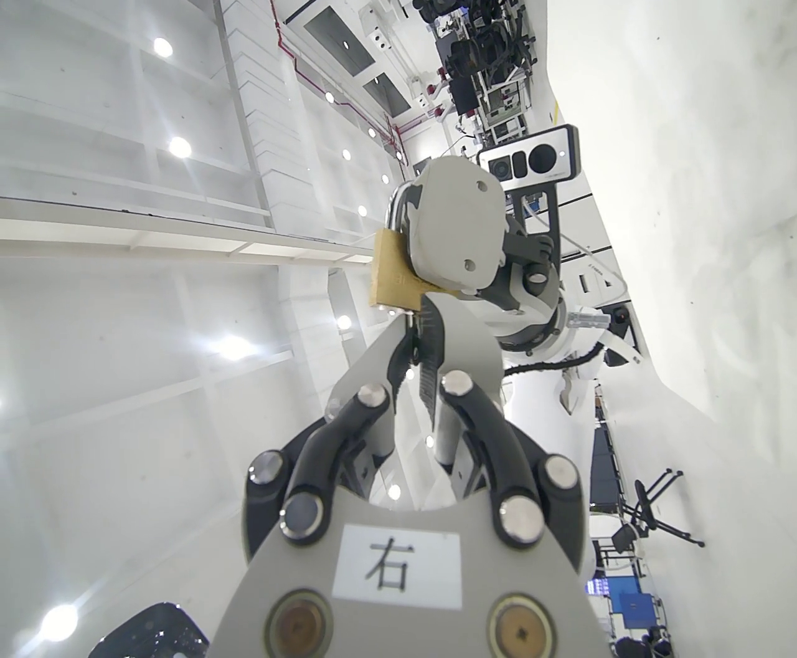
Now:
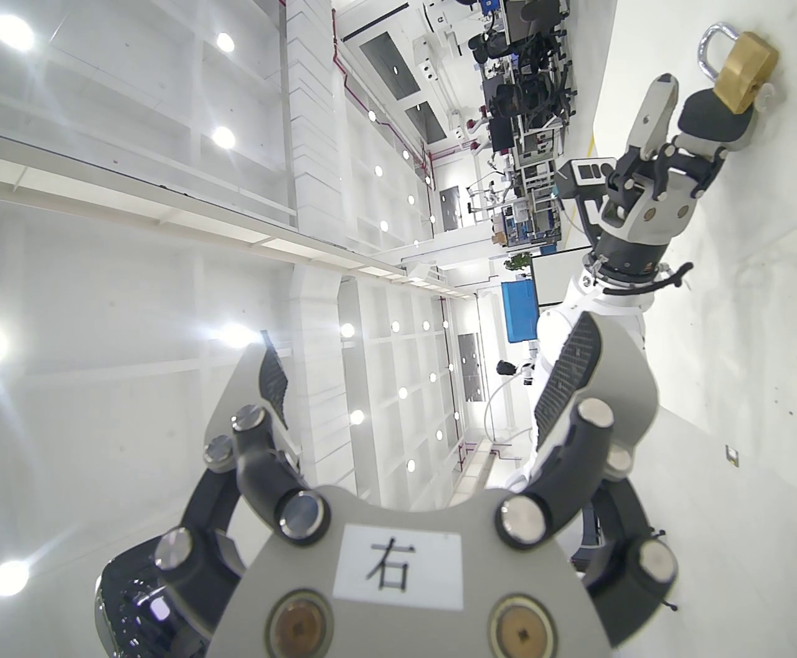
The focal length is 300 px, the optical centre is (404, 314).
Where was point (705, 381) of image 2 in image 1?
[711, 367]
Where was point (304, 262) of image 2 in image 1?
[287, 262]
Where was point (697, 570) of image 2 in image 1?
[722, 506]
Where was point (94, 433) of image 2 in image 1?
[110, 471]
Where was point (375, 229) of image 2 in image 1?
[354, 215]
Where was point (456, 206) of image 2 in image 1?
hidden
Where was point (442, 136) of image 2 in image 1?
[406, 106]
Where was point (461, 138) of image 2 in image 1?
[426, 105]
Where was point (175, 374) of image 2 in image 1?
[178, 398]
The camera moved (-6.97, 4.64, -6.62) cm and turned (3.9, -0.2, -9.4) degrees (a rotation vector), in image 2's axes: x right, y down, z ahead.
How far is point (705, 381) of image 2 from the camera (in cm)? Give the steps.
Same point in image 1: (711, 367)
Lens distortion: too large to triangulate
Depth by eye ≈ 37.4 cm
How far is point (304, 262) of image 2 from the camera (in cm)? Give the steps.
Same point in image 1: (287, 262)
Lens distortion: small
With the camera's turn undone = (287, 262) rotated by (-3.9, 0.2, 9.4) degrees = (298, 265)
Parallax in x = 298 − 304 = -6 px, too small to triangulate
Depth by eye ≈ 420.3 cm
